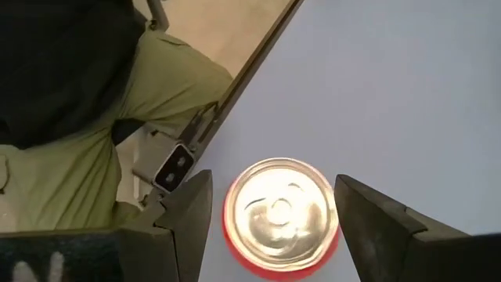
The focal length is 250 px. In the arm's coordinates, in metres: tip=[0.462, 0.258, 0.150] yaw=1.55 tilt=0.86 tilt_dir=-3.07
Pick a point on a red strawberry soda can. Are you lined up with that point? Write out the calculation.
Red strawberry soda can: pixel (281, 215)
Spot straight below the gripper: (278, 197)
Offset right in the picture ≈ 0.000 m
Offset up in the picture ≈ -0.009 m
Picture right, in the arm's axes = (cos(yaw), sin(yaw)) = (cos(1.55), sin(1.55)) = (0.021, 1.000)
Picture up, in the arm's axes = (-sin(yaw), cos(yaw)) = (-1.000, 0.021)
Move = offset right × picture right + offset up × picture up = 0.000 × (0.021, 1.000) + (-0.009) × (-1.000, 0.021) = (0.009, 0.000) m
New position = tip + move = (0.462, 0.258) + (0.009, 0.000) = (0.471, 0.258) m
Distance to move = √(0.009² + 0.000²) = 0.009 m
Lined up (within 0.02 m)? 0.009 < 0.02, so yes
